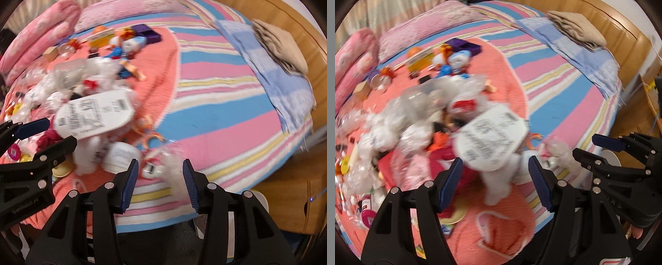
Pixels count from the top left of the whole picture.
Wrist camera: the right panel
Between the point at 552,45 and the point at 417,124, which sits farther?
the point at 552,45

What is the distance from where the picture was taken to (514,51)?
0.458 m

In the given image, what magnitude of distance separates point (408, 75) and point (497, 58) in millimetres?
350

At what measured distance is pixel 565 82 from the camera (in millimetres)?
393

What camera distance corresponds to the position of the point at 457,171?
0.104 meters

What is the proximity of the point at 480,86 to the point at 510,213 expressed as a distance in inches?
9.24

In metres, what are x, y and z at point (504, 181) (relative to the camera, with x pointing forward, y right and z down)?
(0.168, 0.011, 0.075)

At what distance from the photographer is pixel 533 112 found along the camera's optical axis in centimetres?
31.4

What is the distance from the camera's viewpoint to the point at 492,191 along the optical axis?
6.55 inches

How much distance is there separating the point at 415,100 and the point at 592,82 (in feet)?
2.019

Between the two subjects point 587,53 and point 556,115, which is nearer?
point 556,115

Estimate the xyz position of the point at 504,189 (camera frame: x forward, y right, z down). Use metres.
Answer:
(0.171, 0.012, 0.089)

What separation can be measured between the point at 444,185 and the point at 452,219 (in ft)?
0.528

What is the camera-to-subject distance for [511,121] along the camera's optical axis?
20.5 cm

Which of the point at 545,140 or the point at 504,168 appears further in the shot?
the point at 545,140

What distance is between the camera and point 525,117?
305 mm

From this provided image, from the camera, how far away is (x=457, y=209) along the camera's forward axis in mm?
183

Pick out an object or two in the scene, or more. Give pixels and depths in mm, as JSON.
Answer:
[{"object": "folded blue blanket", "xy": [586, 55], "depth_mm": 437}, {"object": "white wad", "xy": [496, 189], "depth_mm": 166}, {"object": "coral mat", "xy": [498, 230], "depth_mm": 175}, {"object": "white printed label sheet", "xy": [490, 132], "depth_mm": 175}, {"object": "purple box", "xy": [466, 45], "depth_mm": 433}]
